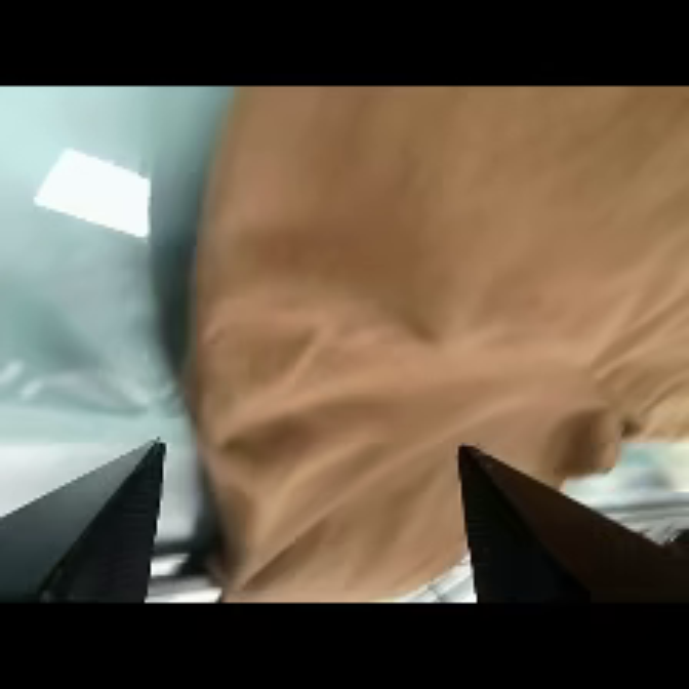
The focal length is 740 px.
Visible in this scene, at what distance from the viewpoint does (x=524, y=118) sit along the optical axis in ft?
0.483

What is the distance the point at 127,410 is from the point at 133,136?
70mm

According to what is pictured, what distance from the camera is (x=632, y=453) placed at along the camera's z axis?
0.391 metres

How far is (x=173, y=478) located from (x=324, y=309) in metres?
0.066

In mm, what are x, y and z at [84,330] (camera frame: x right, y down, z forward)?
(-45, -5, 140)

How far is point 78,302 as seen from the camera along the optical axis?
0.134 meters

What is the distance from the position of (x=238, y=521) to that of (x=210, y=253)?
0.097 m

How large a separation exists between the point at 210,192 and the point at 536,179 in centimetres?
7.8

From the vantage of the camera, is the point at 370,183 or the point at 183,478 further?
the point at 183,478

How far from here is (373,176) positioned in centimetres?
14.1

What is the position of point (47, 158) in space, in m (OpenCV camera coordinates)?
(-0.040, -0.029, 0.109)

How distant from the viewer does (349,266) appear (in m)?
0.157

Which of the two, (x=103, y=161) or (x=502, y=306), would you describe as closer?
(x=103, y=161)

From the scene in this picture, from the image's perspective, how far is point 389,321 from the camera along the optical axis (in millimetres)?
176

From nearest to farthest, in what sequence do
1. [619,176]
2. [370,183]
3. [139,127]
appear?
[139,127] < [370,183] < [619,176]

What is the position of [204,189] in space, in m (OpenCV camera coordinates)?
(-0.020, -0.029, 0.126)

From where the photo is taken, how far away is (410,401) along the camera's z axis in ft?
0.712

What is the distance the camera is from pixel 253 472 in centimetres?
19.2

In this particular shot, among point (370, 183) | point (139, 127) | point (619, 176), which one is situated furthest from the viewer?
point (619, 176)

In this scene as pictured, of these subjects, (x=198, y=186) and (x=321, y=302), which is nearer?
(x=198, y=186)

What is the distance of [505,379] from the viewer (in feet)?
0.768

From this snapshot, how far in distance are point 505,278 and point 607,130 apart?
4.3cm

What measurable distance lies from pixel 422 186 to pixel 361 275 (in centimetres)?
2.4
